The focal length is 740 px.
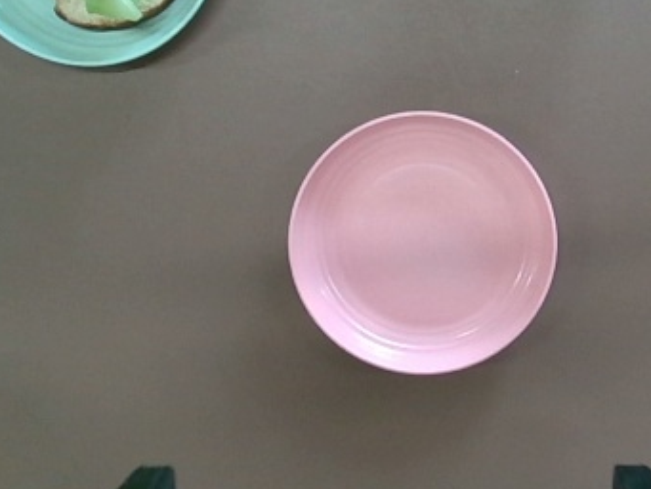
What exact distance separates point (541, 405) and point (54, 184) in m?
0.42

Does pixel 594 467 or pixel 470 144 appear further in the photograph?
pixel 594 467

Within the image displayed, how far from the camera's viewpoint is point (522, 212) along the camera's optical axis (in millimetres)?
538

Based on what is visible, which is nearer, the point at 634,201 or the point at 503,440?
the point at 634,201

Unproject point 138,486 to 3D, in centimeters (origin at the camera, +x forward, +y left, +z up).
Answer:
(14.9, 3.4, -4.5)

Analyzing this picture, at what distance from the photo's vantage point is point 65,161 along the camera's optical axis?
1.967 ft

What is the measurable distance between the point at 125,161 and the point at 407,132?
8.58 inches

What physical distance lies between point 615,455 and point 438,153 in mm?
281

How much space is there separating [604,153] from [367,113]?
0.594 feet

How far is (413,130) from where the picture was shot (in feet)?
1.78

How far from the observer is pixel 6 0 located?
579mm

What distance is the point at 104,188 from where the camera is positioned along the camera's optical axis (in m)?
0.60

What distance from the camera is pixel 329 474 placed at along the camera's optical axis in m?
0.62

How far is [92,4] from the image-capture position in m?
0.55

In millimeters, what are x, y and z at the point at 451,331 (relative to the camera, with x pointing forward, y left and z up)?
(570, -99, -67)

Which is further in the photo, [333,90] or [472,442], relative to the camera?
[472,442]

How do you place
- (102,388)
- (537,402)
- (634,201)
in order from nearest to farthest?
1. (634,201)
2. (537,402)
3. (102,388)

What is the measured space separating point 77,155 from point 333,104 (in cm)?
20.1

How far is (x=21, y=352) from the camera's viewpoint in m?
0.64

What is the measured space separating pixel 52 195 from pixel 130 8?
16.1cm

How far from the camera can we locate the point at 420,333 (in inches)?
22.69

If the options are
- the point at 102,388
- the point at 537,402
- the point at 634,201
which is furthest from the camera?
the point at 102,388

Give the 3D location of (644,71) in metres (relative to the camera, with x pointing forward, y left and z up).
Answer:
(0.513, -0.235, 0.128)
